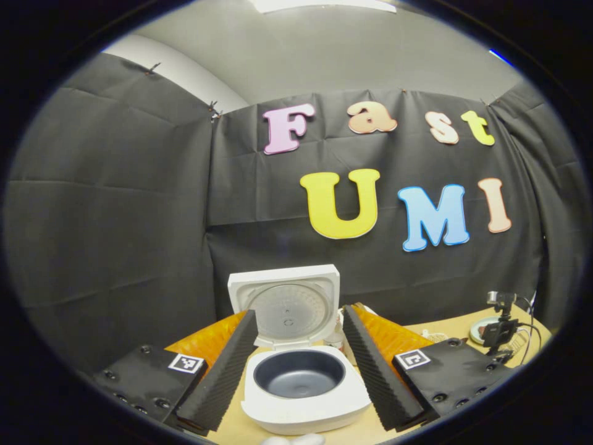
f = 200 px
1. At what distance from the camera does the surface at column 369, row 122 appear?
85.1 cm
2. What's the distance to the surface at column 272, row 96 from the camera position?
237.4 cm
3. How much distance separates the camera from the dark inner pot near column 299, row 374?
39.5 cm
